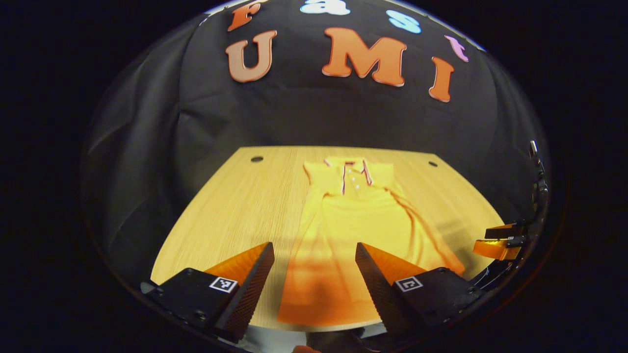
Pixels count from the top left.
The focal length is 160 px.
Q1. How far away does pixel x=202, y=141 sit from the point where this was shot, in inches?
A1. 22.4 inches

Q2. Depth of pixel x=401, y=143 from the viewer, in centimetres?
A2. 66.3 centimetres

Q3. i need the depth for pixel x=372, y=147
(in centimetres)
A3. 68.8 centimetres

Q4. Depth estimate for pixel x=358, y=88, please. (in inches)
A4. 20.6 inches

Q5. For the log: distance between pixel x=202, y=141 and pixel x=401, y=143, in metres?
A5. 0.940 metres

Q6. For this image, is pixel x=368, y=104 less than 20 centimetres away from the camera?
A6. no

